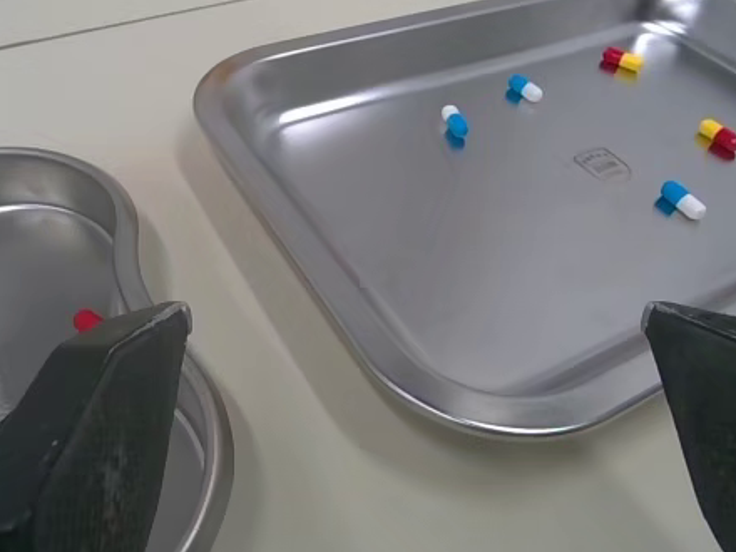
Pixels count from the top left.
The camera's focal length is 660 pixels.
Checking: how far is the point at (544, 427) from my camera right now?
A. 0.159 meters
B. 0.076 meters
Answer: A
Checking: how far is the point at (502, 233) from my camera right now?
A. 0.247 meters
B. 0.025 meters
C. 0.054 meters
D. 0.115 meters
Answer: A
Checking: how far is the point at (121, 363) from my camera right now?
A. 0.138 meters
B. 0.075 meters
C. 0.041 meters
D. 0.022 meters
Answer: B
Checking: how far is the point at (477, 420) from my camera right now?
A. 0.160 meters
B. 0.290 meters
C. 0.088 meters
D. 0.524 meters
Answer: A
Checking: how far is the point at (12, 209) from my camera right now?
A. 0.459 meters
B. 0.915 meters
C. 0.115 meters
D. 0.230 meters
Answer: D
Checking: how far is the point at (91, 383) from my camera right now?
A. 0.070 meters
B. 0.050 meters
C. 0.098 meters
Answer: A
